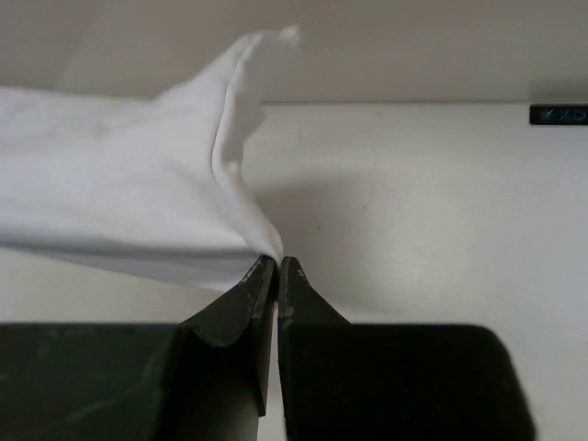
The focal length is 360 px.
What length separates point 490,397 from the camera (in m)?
0.03

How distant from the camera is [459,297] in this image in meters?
0.46

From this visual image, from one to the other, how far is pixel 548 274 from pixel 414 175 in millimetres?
210

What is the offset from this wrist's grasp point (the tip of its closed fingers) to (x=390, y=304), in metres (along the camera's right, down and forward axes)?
(0.136, 0.089, 0.332)

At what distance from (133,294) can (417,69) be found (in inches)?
22.06

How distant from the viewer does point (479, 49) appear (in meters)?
0.45

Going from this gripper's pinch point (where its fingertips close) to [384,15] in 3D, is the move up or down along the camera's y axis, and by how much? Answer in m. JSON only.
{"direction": "up", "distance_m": 0.268}

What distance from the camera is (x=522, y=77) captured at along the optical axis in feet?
1.58

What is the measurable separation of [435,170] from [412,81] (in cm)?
13.6

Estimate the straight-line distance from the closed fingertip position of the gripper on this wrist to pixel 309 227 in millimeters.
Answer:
399

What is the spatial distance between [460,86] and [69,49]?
0.61m

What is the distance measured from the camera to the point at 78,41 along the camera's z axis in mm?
555

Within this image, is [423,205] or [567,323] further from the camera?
[423,205]

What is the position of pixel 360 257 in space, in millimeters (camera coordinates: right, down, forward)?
(94, 46, 512)

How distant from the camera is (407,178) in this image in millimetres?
527

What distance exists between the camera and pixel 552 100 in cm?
50.9

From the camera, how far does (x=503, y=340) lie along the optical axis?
43.1 centimetres

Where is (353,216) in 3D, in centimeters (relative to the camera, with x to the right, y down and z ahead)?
(8.7, -1.3, 53.3)

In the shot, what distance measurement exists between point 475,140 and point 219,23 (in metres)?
0.39

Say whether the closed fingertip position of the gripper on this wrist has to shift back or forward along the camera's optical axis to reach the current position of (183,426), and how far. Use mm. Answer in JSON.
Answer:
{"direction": "back", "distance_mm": 104}

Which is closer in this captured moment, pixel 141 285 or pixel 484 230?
pixel 484 230

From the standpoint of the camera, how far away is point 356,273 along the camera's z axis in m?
0.51

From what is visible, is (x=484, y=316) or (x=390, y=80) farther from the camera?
(x=390, y=80)

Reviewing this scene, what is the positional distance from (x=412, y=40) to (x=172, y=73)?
38.6 centimetres

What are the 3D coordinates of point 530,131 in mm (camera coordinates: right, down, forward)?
(330, -131, 497)
